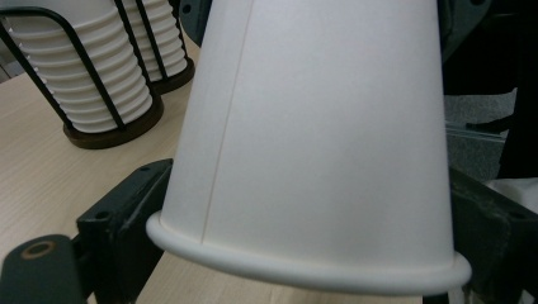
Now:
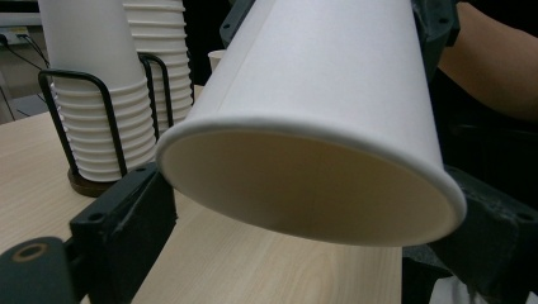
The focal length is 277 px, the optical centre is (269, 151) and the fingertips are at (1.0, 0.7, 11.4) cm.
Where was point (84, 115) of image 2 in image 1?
[55, 61]
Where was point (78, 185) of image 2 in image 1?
[75, 139]
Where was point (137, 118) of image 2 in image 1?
[117, 57]
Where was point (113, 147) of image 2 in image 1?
[98, 94]
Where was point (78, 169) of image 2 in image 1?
[71, 122]
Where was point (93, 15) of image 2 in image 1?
out of view
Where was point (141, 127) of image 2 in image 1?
[124, 67]
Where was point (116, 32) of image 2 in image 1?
out of view
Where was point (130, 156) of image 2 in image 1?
[119, 101]
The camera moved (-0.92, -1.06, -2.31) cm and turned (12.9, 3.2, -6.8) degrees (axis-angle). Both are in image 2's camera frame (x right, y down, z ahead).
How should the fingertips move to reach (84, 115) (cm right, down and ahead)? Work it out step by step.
In image 1: (55, 61)
Lens distortion: small
With the camera's turn undone = (55, 61) rotated by (-12.9, -3.2, 6.8) degrees = (51, 99)
Parallax in x = 51 − 84 = -33 px
Pixels from centre = 51 − 269 = -218 px
Depth = (focal length × move right − pixels from centre × move ahead) / parallax = (277 × (-0.92) − (-218) × (-2.31)) / (-33) = (-254.84 − 503.58) / (-33) = -758.42 / (-33) = 23.0 cm
Right of the camera ≈ -15.6 cm
Down from the camera ≈ -3.0 cm
From the fingertips = (right, down, depth) − fingertips = (-15.6, -3.0, 23.0) − (1.0, 0.7, 11.4) = (-16.6, -3.7, 11.6) cm
Between the fingers? no
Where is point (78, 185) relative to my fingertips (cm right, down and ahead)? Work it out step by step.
In image 1: (75, 139)
Lens distortion: small
With the camera's turn undone = (75, 139) rotated by (-12.9, -3.2, 6.8) degrees = (49, 177)
Parallax in x = 49 − 78 = -29 px
Pixels from centre = 49 − 269 = -220 px
Depth = (focal length × move right − pixels from centre × move ahead) / parallax = (277 × (-0.92) − (-220) × (-2.31)) / (-29) = (-254.84 − 508.2) / (-29) = -763.04 / (-29) = 26.3 cm
Right of the camera ≈ -18.4 cm
Down from the camera ≈ 3.3 cm
From the fingertips = (right, down, depth) − fingertips = (-18.4, 3.3, 26.3) − (1.0, 0.7, 11.4) = (-19.4, 2.6, 14.9) cm
Between the fingers? no
